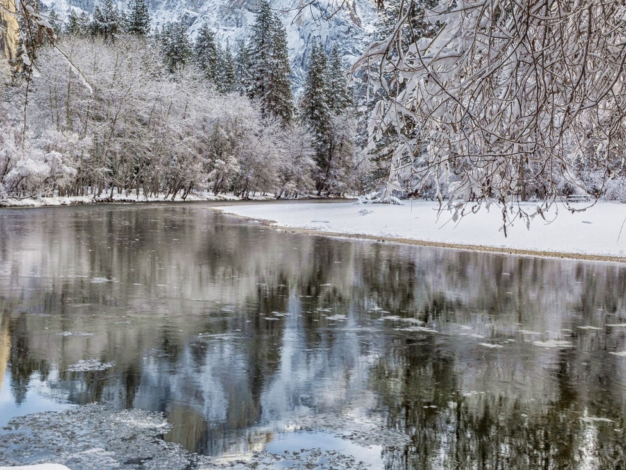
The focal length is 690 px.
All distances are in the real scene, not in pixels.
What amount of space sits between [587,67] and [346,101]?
158 ft

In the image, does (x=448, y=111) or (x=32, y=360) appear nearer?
(x=448, y=111)

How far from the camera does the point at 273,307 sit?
39.3ft

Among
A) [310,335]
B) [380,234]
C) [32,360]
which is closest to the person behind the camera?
[32,360]

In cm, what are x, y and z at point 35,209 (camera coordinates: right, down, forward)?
(-1439, -139, 3593)

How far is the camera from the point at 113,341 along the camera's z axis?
930 cm

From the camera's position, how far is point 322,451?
5787 mm

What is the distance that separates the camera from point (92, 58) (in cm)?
4025

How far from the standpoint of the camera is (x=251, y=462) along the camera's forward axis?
18.1ft

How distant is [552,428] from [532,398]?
86 cm

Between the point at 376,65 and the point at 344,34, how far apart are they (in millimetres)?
69411

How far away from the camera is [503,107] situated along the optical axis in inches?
105

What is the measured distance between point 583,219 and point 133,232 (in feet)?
50.3

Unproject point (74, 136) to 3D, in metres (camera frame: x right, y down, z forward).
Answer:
(-14.04, -5.85, 40.27)

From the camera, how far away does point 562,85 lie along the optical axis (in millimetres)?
2540

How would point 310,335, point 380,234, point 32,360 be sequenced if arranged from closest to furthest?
point 32,360, point 310,335, point 380,234

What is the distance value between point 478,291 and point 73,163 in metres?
33.4

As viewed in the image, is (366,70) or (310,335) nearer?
(366,70)

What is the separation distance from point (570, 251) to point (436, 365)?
1410 cm

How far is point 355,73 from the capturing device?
302 cm

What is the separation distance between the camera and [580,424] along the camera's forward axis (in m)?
6.50

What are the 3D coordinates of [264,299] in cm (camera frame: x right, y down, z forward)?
(-88, 113, 1267)

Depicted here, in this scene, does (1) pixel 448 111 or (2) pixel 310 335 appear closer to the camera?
(1) pixel 448 111
